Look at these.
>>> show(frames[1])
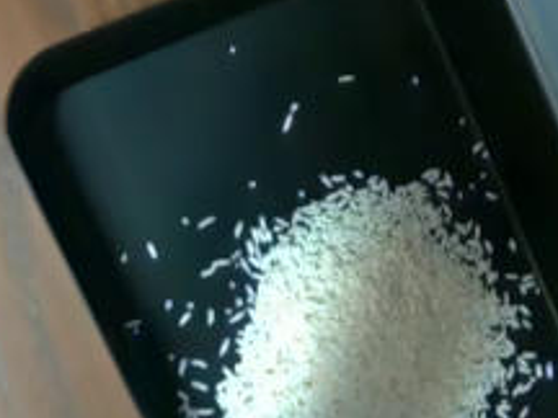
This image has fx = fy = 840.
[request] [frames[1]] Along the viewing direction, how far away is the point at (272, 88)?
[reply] It's about 0.323 m away.
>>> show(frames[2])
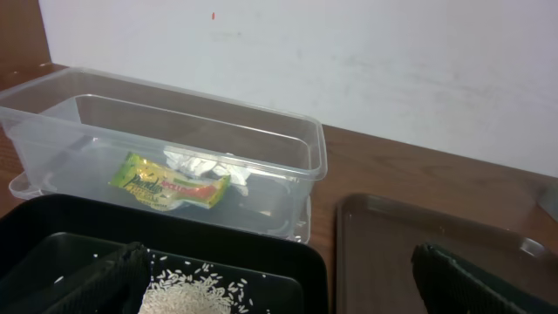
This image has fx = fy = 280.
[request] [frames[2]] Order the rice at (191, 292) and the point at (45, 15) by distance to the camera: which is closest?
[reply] The closer one is the rice at (191, 292).
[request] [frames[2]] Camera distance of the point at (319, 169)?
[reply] Roughly 0.265 m.
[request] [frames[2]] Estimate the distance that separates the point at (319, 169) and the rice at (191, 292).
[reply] About 0.155 m.
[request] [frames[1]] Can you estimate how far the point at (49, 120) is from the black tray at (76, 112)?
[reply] My estimate is 0.010 m.
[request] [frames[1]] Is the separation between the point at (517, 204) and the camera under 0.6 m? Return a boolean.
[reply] true
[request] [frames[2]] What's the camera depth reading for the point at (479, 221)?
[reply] Around 0.422 m.
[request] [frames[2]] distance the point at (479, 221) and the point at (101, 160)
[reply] About 0.502 m, straight-line.
